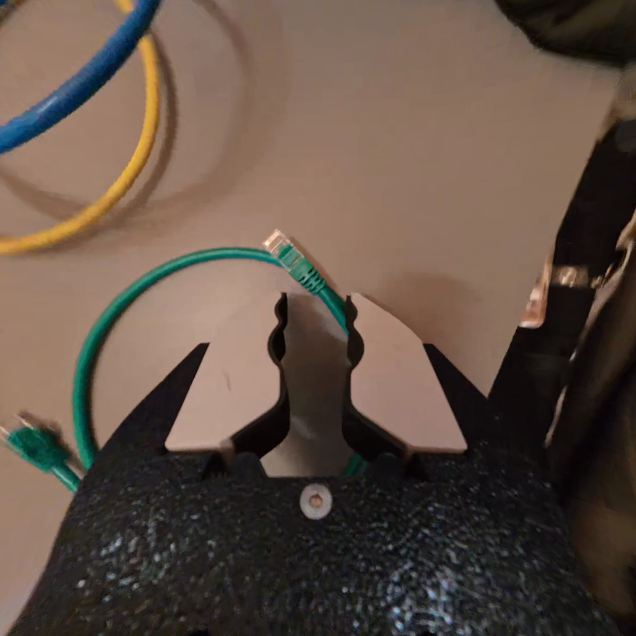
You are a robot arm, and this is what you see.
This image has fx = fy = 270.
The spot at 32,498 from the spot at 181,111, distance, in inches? 9.4 inches
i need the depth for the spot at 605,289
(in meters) 0.179 meters
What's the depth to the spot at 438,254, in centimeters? 15.7 centimeters
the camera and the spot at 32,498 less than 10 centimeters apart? no
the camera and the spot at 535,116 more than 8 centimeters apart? yes
